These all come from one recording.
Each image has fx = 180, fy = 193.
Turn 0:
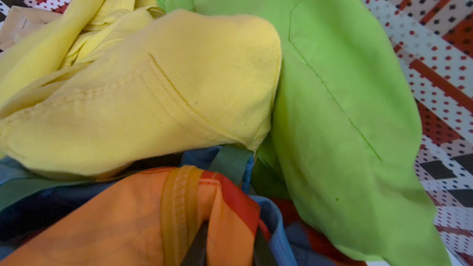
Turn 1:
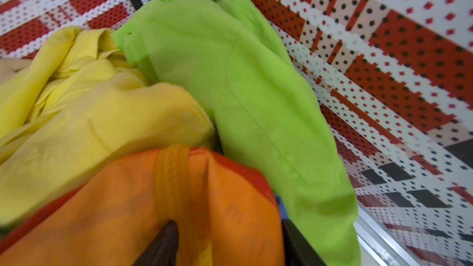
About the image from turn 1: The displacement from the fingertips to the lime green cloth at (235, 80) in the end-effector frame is 0.6 centimetres right, 4.9 centimetres up and 10.1 centimetres forward.
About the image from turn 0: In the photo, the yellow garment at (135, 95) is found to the left of the gripper.
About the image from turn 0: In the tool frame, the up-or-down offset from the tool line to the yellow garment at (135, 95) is 5.9 centimetres up.
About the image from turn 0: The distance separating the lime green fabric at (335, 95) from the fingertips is 10.6 centimetres.
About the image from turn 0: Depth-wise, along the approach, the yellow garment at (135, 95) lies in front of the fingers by 3.1 centimetres.
